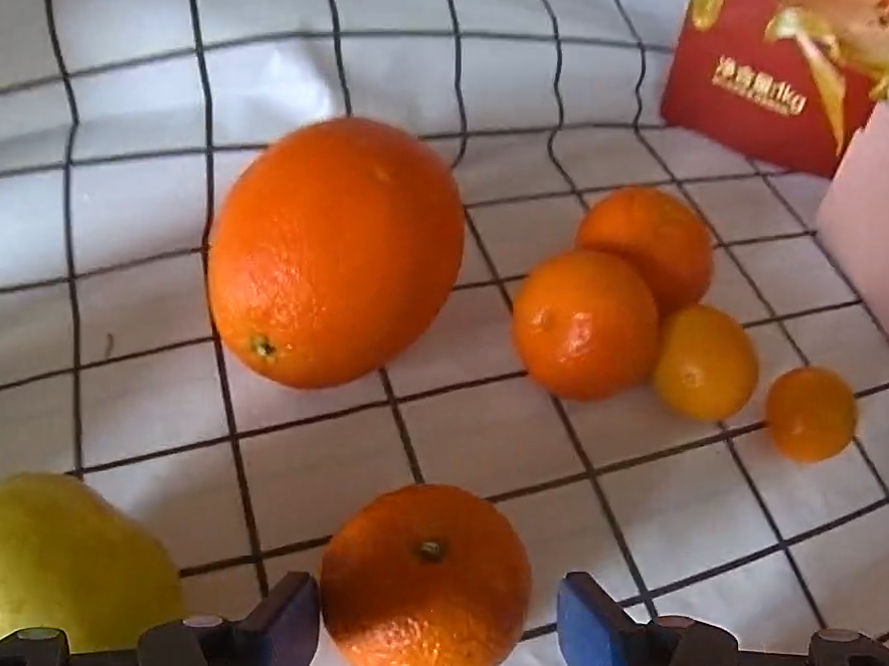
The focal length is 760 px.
Suppose an object were set at the exact midpoint of the yellow-green fruit near 38,552 and the big mandarin near 340,240. Would it show up right of the yellow-green fruit near 38,552 in the image? Format: JSON
Answer:
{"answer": "yes"}
Scanning this photo from top to bottom, which do you reach first, the big mandarin near 340,240 or the yellow-green fruit near 38,552? Format: JSON
Answer:
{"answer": "the big mandarin"}
To widen the gap between the yellow-green fruit near 38,552 and the big mandarin near 340,240 by moving only the big mandarin near 340,240, should it be shoved left or right in the image? Format: JSON
Answer:
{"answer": "right"}
